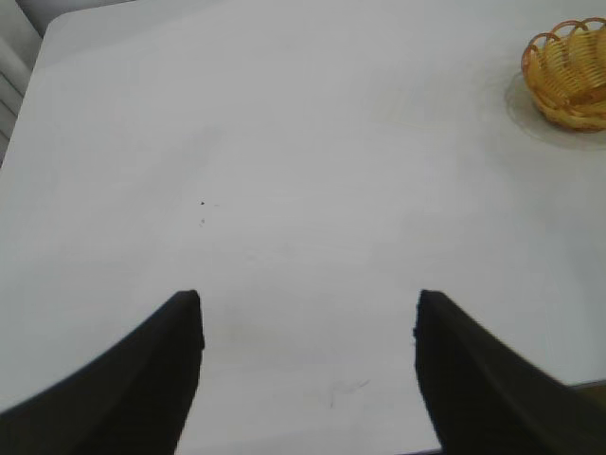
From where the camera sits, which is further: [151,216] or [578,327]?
[151,216]

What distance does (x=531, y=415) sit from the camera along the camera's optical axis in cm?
7.1

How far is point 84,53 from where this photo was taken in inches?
22.78

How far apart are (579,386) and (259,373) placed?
0.214m

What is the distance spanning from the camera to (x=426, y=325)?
0.113 metres

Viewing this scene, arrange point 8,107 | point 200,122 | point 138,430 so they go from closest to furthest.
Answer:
point 138,430 → point 200,122 → point 8,107

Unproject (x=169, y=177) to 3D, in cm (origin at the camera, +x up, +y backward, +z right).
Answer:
(3.5, -45.7, -13.0)

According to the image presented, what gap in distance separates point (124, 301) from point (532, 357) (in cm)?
30.4

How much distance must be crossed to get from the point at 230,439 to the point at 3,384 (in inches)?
6.89

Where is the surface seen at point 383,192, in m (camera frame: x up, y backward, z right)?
(0.019, -0.428, 0.065)

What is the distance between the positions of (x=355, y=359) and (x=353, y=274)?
2.65 inches

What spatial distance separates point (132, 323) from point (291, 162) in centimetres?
19.5

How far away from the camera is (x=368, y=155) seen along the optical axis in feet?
1.485

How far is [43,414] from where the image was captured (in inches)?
2.76

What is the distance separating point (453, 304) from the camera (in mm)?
110

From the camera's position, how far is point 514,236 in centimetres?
39.2

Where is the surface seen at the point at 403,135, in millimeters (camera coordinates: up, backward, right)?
(76, -464, 90)

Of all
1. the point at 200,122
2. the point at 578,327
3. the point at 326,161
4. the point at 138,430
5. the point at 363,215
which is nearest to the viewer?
the point at 138,430

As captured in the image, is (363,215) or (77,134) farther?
(77,134)

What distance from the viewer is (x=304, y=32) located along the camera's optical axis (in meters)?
0.567

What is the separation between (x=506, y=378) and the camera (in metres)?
0.082

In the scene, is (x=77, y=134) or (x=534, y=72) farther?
(x=77, y=134)

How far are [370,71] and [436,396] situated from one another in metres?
0.456
